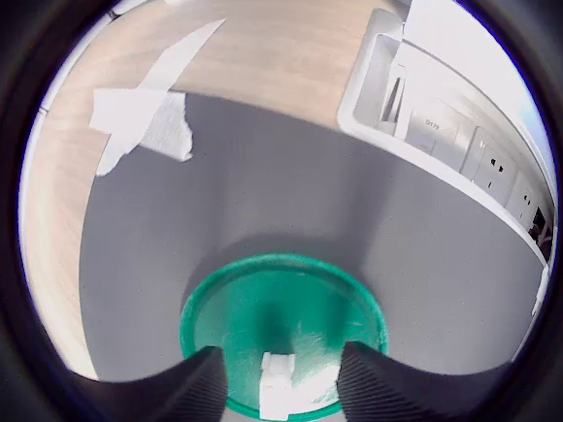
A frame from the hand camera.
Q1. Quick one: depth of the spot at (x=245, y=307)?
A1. The spot at (x=245, y=307) sits about 97 mm away.

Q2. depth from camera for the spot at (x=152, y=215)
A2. Around 106 mm.

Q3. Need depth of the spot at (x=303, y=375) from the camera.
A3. The camera is 93 mm from the spot at (x=303, y=375).

